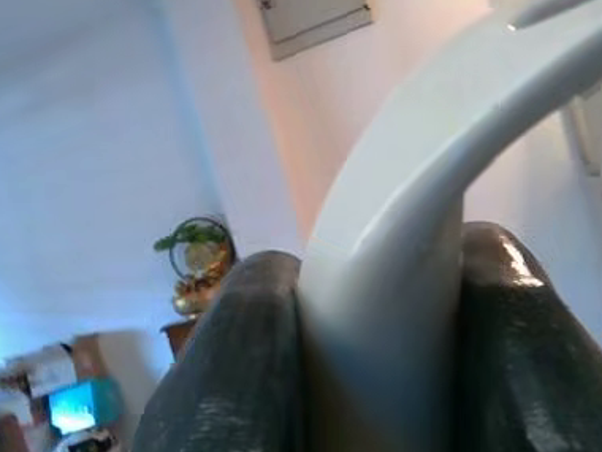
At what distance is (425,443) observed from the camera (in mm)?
76

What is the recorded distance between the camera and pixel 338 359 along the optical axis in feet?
0.236

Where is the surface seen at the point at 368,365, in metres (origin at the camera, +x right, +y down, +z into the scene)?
(0.007, 0.016, 0.070)

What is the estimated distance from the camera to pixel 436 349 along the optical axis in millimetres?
71

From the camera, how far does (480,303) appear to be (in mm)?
72

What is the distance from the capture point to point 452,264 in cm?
7.1

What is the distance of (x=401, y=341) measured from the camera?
0.069 meters

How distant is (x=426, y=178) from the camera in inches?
2.66

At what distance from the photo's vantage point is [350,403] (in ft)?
0.242

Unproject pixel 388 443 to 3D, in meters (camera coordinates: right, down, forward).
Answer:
(0.011, 0.026, 0.075)

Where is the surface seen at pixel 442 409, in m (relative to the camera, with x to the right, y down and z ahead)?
(0.017, 0.022, 0.074)

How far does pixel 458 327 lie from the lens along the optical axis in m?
0.073
